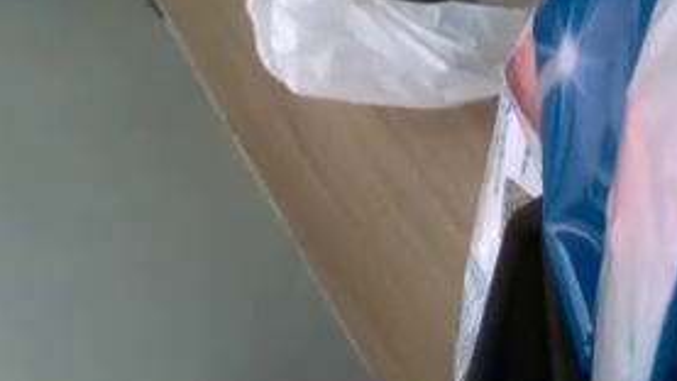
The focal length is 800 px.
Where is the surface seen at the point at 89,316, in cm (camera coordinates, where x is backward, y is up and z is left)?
(-144.5, -21.7, 41.1)

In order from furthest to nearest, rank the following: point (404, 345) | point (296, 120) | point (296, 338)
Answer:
point (296, 338)
point (296, 120)
point (404, 345)

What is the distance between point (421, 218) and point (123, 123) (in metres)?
1.282

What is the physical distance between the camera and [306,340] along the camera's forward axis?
129.1 centimetres

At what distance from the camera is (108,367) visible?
4.525 feet

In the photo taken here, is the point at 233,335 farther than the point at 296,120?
Yes

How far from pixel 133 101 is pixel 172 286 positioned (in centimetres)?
44.7

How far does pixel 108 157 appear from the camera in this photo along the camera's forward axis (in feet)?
5.363

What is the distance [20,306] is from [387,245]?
1.178 metres

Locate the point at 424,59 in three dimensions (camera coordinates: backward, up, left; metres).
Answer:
(-0.465, 0.074, -0.050)

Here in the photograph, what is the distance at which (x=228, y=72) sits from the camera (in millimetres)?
589

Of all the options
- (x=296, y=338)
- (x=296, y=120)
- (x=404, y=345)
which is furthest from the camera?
(x=296, y=338)

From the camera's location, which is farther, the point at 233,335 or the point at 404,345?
the point at 233,335

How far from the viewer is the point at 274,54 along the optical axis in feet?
1.715

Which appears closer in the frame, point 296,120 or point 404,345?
point 404,345

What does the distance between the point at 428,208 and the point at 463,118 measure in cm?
6.9

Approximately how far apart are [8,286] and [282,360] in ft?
1.792

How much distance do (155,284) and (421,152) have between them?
101.9 cm

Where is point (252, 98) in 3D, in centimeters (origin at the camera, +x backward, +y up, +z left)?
(-57.0, 6.1, 5.4)

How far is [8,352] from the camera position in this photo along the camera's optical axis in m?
1.450

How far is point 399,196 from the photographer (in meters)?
0.495

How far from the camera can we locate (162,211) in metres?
1.527

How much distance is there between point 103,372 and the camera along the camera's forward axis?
1.377 metres
